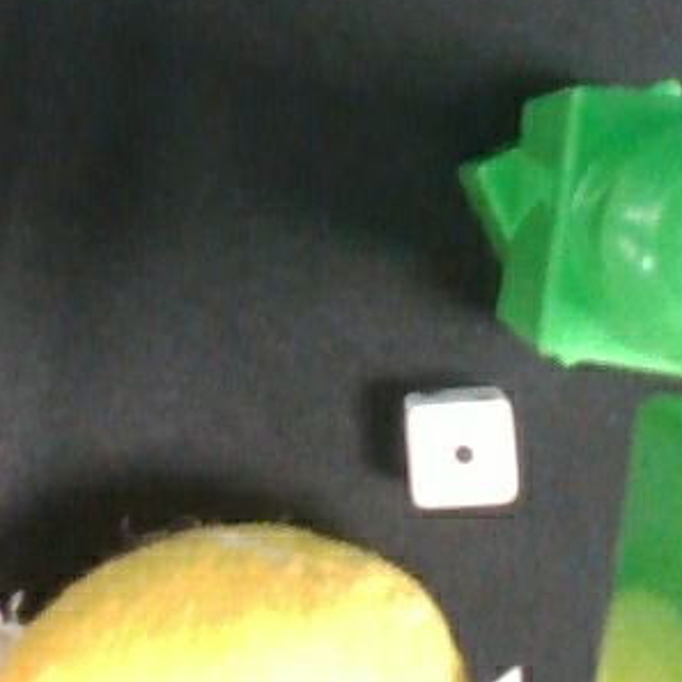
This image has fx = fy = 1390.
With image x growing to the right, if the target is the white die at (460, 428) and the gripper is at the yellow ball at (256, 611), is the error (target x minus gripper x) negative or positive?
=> positive
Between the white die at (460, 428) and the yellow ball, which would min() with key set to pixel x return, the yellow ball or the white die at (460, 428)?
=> the yellow ball
